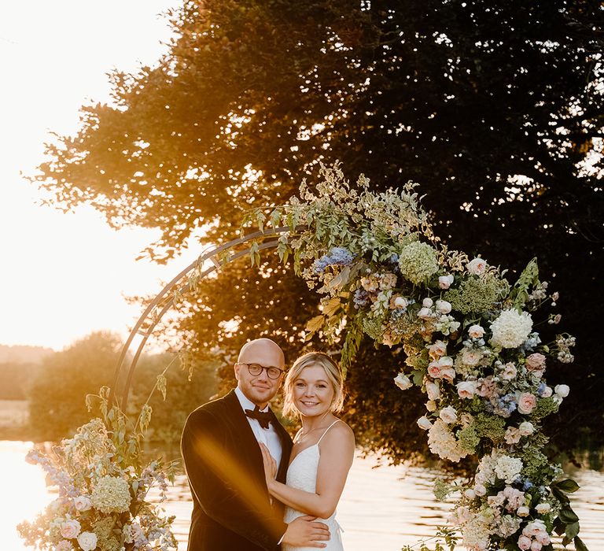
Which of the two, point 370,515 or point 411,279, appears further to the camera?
point 370,515

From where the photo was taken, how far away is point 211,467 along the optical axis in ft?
17.7

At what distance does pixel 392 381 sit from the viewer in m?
10.9

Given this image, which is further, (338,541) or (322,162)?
(322,162)

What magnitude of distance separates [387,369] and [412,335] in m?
5.02

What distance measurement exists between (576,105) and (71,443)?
811 cm

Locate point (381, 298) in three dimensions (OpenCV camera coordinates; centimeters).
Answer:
(52, 15, 587)

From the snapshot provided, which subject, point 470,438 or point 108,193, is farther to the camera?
point 108,193

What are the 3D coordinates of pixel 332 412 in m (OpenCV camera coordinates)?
(0.19, 0.87, 5.68)

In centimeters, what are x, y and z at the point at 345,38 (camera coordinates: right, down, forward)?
(52, -280, 1051)

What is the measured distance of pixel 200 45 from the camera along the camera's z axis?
1149cm

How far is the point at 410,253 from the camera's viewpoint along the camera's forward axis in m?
5.79

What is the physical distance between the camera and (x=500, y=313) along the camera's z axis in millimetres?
5812

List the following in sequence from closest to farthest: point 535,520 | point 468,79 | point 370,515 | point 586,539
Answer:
point 535,520 < point 468,79 < point 586,539 < point 370,515

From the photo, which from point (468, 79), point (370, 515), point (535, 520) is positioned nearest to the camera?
point (535, 520)

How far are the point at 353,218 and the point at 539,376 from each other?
1.62 m

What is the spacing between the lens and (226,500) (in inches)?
208

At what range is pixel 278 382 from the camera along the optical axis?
5.70 meters

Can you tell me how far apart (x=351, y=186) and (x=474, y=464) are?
3.56 metres

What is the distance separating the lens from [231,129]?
11.6 metres

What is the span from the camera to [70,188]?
40.5 ft

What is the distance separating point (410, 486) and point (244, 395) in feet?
64.1

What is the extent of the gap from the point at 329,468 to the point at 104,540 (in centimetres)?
185
